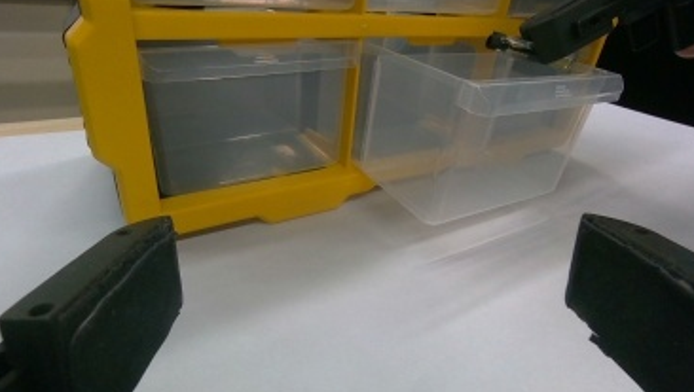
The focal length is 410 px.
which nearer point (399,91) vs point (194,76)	point (194,76)
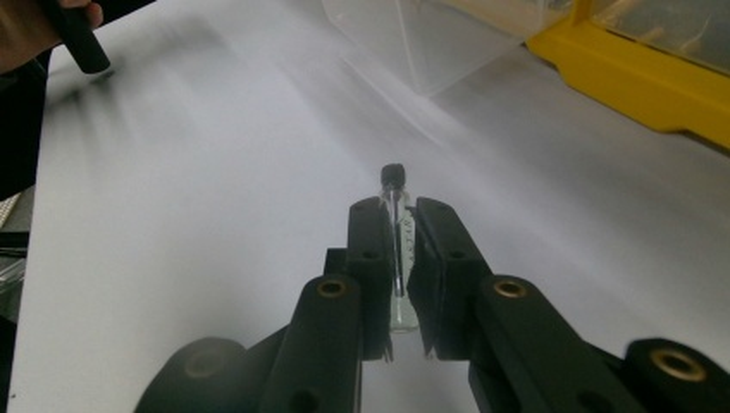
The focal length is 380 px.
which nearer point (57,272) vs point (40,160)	point (57,272)
